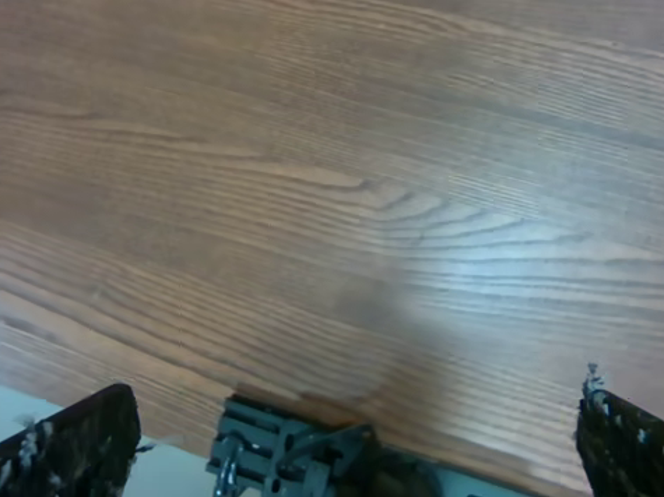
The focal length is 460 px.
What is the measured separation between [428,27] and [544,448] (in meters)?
0.361

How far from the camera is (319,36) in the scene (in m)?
0.406

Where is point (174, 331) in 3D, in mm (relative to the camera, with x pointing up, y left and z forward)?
(-72, 137, 403)

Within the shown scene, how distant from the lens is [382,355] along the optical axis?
1.214ft

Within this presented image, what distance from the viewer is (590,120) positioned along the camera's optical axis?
0.358 metres

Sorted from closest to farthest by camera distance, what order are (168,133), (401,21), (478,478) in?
(478,478) < (401,21) < (168,133)

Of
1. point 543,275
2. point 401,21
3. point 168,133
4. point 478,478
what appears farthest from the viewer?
point 168,133

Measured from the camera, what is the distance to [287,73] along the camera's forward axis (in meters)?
0.408

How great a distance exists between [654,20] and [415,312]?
1.026 feet

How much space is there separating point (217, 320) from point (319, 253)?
105 millimetres

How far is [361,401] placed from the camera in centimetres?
36.9

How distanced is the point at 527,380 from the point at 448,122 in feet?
0.724

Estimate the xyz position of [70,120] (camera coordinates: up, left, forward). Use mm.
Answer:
(121, 246, 442)

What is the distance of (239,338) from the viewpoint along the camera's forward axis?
1.286ft

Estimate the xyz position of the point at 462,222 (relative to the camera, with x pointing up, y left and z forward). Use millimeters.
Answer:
(21, -107, 368)

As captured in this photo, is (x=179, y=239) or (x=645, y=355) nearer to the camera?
(x=645, y=355)

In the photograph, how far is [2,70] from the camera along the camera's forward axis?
0.461 m

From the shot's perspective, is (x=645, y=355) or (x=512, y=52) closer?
(x=645, y=355)

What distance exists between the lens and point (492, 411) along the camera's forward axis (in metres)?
0.350

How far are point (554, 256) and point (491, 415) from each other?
0.136m

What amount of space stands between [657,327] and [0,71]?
2.082ft

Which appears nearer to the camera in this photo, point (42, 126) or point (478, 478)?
point (478, 478)

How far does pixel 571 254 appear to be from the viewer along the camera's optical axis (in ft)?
1.152
